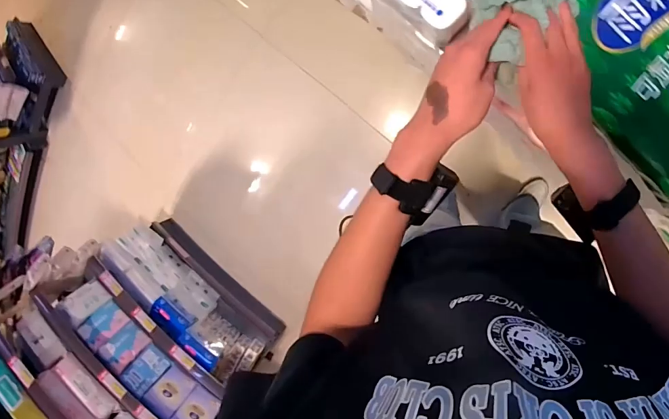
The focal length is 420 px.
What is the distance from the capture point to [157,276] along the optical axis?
1.623 m

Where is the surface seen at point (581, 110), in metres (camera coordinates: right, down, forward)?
(0.238, -0.104, 0.354)

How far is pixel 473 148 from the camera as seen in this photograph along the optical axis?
141.7 centimetres

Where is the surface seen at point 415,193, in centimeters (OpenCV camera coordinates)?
(7.9, -1.6, 40.1)

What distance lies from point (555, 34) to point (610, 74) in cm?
9.1

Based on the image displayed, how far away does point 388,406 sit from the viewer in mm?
259

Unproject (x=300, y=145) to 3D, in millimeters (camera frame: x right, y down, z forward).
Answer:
(-157, -276, 1828)

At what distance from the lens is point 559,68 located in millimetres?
347

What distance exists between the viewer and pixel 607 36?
360mm

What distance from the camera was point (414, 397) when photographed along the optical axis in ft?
0.835

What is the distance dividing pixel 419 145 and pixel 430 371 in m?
0.208

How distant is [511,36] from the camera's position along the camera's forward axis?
1.182 ft

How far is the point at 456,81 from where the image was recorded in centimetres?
36.8

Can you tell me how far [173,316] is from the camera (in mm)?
1539

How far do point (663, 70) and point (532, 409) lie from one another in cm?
40.8
